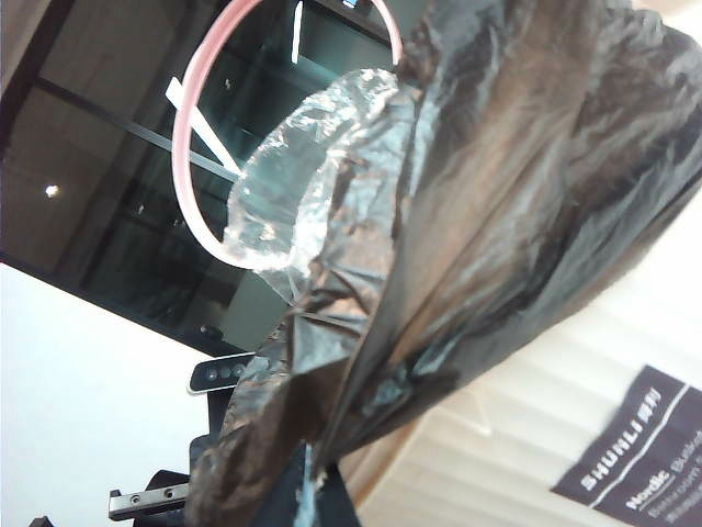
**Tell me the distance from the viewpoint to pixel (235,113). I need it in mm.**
approx. 3162 mm

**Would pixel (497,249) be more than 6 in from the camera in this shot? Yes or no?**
no

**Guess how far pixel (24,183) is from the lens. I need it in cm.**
approx. 280.6 cm

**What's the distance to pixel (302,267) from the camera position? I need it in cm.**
approx. 26.6 cm

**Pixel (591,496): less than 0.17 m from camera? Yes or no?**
yes

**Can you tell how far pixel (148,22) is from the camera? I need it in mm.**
approx. 3056 mm

